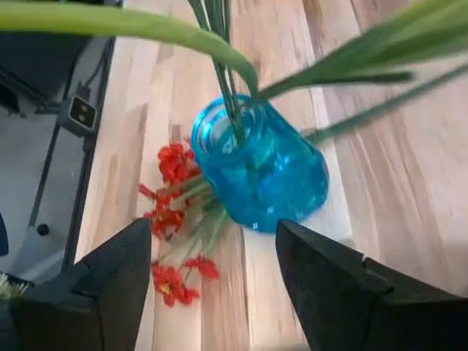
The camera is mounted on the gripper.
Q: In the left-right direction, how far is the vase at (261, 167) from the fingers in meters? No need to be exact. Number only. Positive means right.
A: 0.03
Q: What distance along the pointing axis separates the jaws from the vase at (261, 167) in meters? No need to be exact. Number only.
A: 0.08
